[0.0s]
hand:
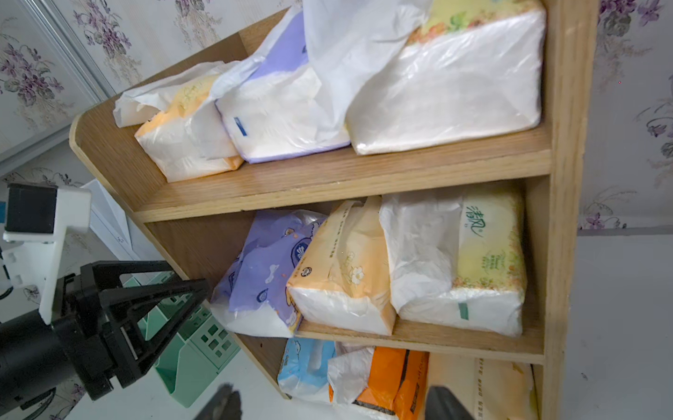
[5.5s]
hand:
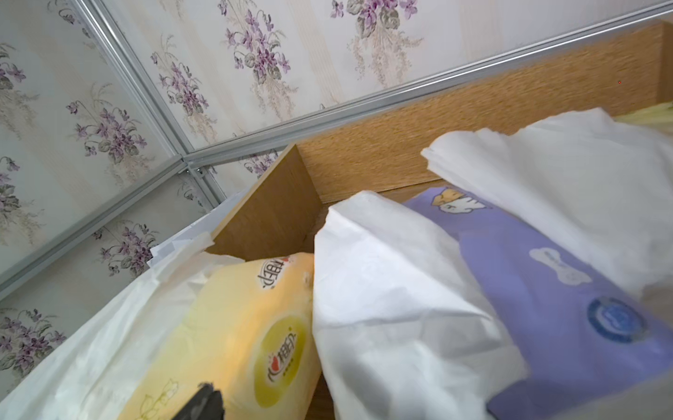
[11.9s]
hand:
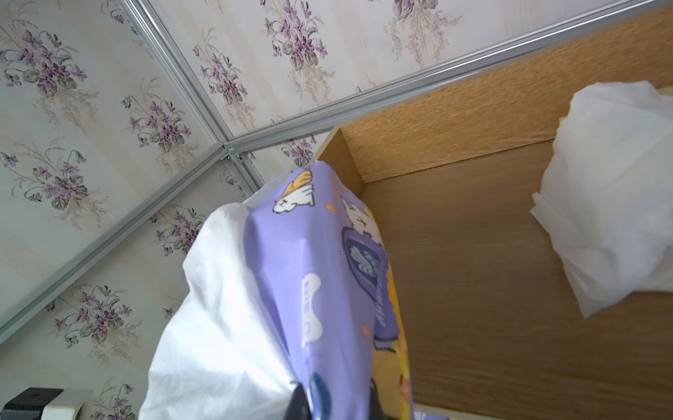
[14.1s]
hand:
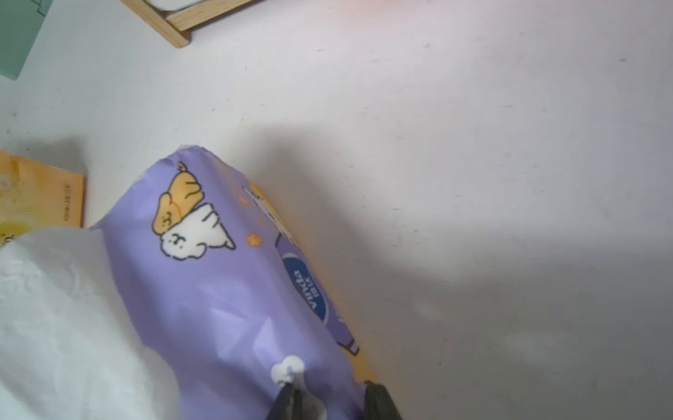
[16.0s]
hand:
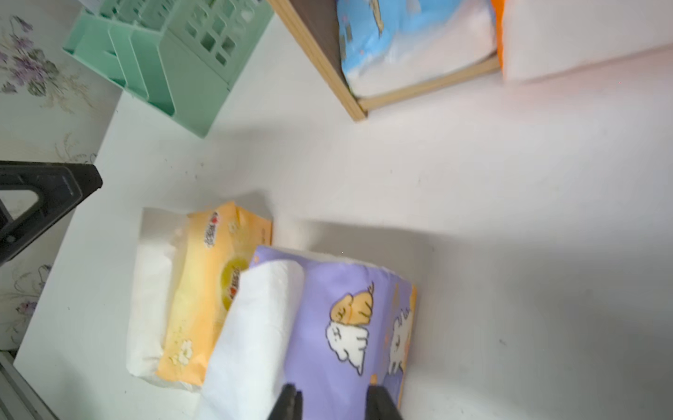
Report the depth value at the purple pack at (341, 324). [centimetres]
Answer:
approx. 15.4 cm
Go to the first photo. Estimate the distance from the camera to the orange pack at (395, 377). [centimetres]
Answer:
approx. 29.4 cm
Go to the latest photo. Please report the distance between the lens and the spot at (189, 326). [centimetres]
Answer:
approx. 21.4 cm
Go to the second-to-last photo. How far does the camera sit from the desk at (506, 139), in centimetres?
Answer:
approx. 13.0 cm
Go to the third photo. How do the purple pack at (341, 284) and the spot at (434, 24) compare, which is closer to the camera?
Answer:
the purple pack at (341, 284)
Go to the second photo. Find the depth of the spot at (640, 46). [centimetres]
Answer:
approx. 23.1 cm
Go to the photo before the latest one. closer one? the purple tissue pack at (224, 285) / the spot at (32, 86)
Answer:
the purple tissue pack at (224, 285)
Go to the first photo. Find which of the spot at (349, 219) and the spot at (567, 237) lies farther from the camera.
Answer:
the spot at (349, 219)
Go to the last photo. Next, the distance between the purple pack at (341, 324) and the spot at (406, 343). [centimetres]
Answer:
approx. 5.6 cm
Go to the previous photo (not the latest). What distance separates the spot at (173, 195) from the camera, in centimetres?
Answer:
approx. 11.3 cm
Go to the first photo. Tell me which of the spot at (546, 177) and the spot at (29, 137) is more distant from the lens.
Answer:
the spot at (29, 137)
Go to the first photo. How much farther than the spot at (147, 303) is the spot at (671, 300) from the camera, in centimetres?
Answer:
approx. 13.5 cm
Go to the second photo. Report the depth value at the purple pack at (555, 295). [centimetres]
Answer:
approx. 11.0 cm
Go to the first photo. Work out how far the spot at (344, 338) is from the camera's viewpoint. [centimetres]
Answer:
approx. 26.7 cm
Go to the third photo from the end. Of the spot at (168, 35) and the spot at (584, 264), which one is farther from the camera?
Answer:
the spot at (168, 35)
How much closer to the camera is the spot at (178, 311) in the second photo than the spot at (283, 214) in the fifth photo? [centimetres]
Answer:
13.1 cm
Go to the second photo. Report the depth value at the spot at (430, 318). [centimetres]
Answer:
approx. 9.5 cm
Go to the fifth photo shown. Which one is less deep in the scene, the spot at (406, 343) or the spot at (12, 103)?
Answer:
the spot at (406, 343)
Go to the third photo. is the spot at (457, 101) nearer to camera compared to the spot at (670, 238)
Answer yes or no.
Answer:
no
